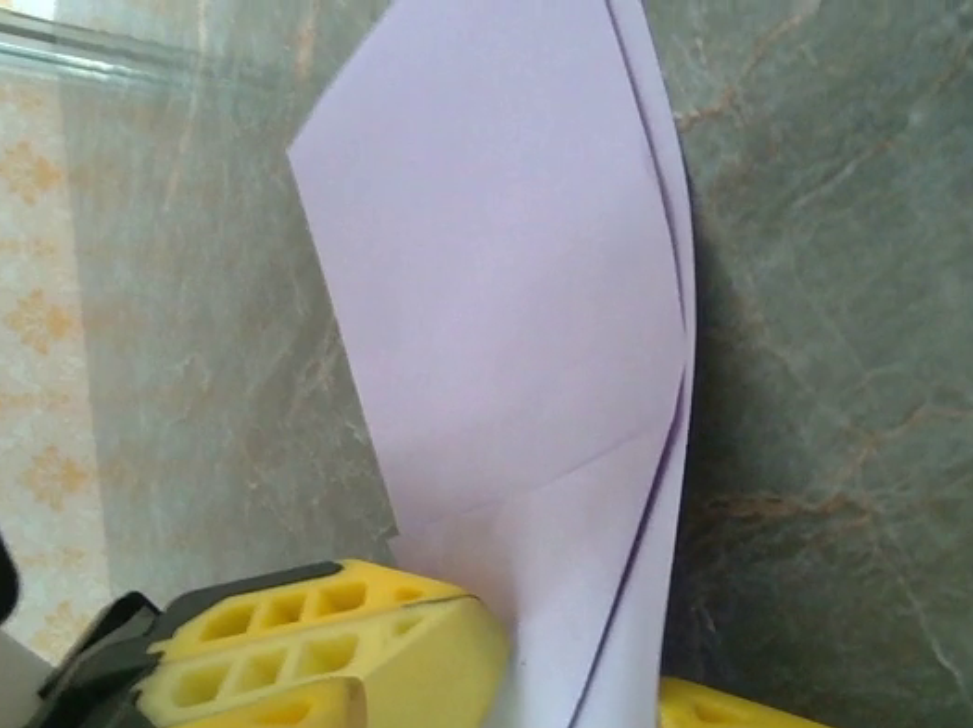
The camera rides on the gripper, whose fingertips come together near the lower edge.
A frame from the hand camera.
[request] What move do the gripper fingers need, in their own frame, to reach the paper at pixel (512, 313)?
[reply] Move the gripper 2 mm to the right, 34 mm up and 63 mm forward.
